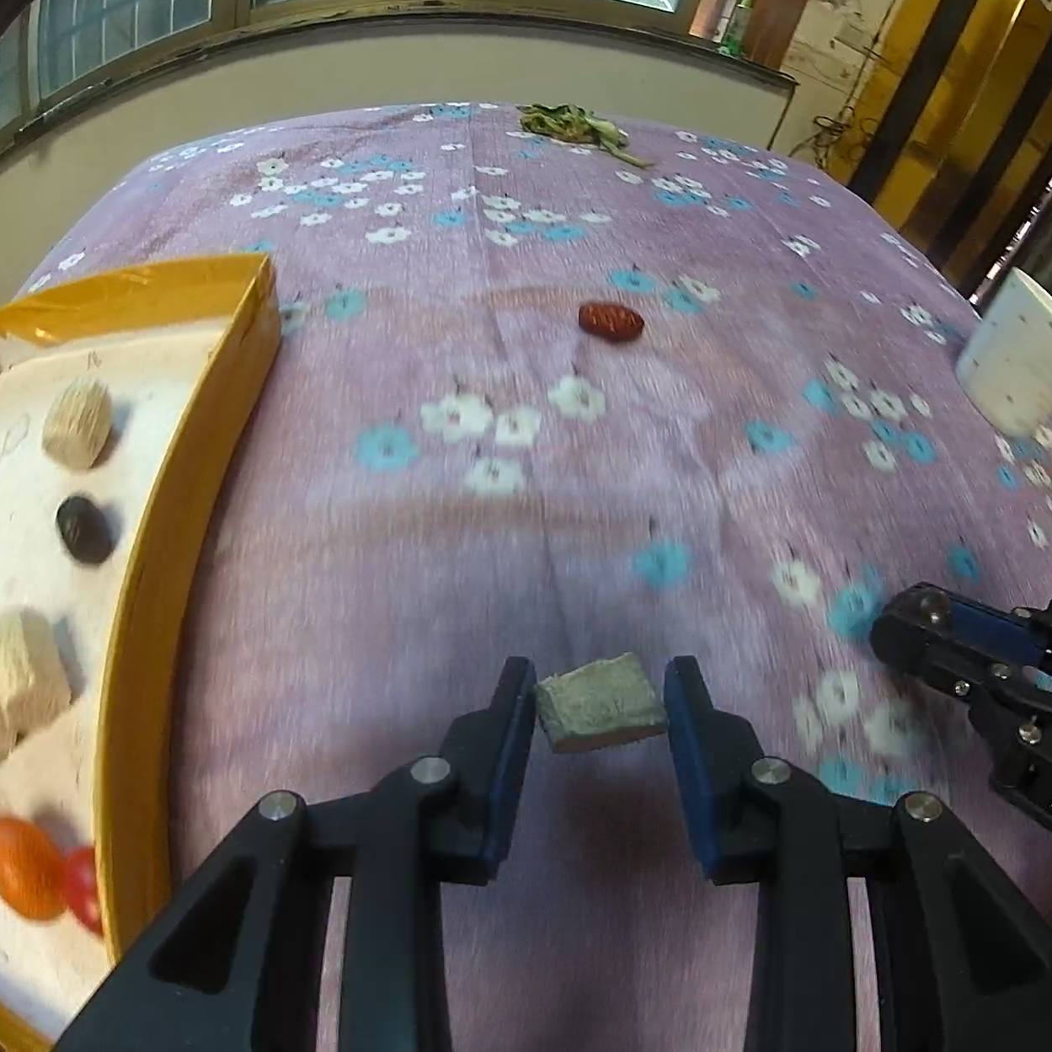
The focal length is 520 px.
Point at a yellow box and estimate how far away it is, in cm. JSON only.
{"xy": [153, 495], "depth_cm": 10.1}
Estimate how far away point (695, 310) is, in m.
0.25
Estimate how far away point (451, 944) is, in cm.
10.0
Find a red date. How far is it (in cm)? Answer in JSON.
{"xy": [611, 323], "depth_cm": 21.8}
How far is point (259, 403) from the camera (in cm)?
17.0
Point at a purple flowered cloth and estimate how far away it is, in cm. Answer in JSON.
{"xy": [522, 563], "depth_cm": 16.1}
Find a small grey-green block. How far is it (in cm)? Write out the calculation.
Position in the image: (600, 703)
Opposite edges: (541, 721), (655, 690)
Size in pixels = √((655 − 541)² + (721 − 690)²) = 118 px
Actual size ≈ 2.5 cm
Distance = focal length × actual size / size in pixels = 520 × 2.5 / 118 = 11.0 cm
